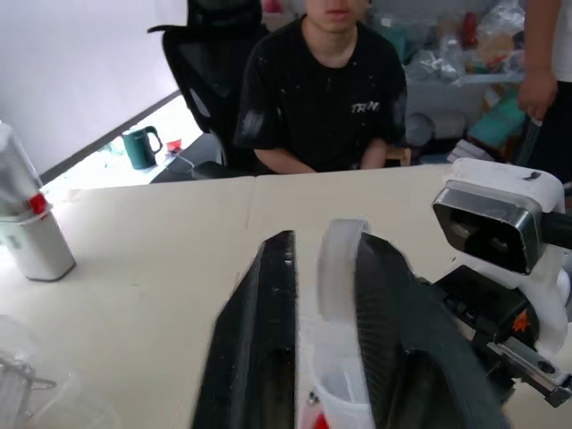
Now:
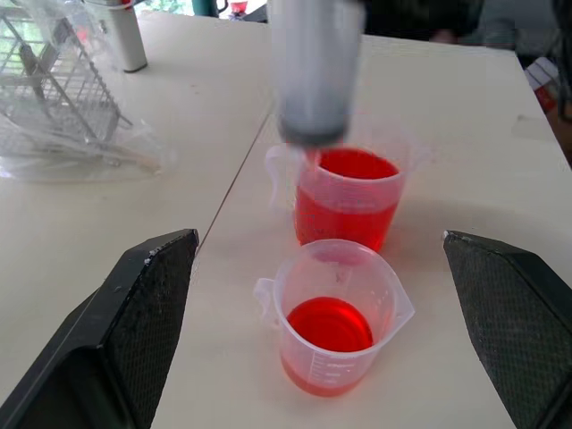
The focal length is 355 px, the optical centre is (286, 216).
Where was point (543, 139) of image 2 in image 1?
hidden
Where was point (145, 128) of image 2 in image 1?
[74, 376]
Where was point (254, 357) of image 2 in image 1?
out of view
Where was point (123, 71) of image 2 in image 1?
[44, 281]
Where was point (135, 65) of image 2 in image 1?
[59, 272]
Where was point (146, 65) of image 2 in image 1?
[73, 267]
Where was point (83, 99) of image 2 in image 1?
out of view
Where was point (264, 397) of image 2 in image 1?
out of view
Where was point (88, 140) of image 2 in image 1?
out of view
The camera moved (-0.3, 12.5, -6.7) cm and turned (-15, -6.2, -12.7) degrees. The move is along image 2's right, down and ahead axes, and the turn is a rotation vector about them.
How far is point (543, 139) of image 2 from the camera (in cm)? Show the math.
In image 1: hidden, so can't triangulate
Depth by eye ≈ 46.6 cm
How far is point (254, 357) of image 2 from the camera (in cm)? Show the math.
In image 1: out of view, so can't triangulate
Depth by eye ≈ 26.1 cm
